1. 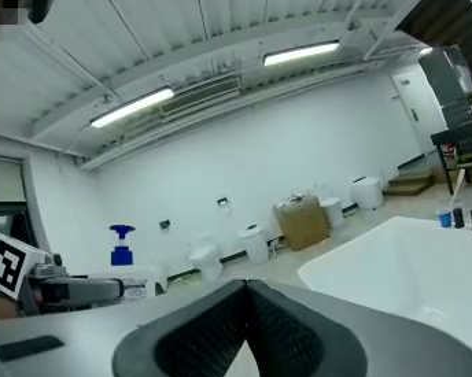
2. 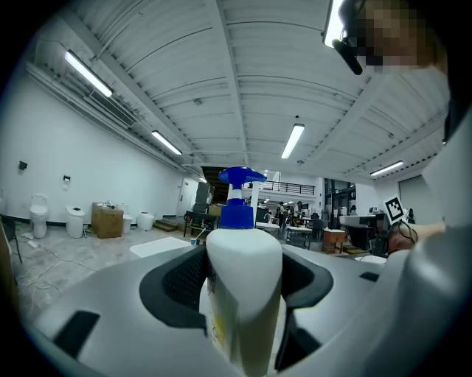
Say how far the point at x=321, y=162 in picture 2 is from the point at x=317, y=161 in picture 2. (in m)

0.17

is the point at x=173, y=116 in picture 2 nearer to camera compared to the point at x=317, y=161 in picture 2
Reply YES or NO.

YES

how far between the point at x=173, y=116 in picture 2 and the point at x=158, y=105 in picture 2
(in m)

0.43

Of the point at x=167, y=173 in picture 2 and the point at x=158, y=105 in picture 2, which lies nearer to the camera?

point at x=158, y=105 in picture 2

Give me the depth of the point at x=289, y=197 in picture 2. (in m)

6.68

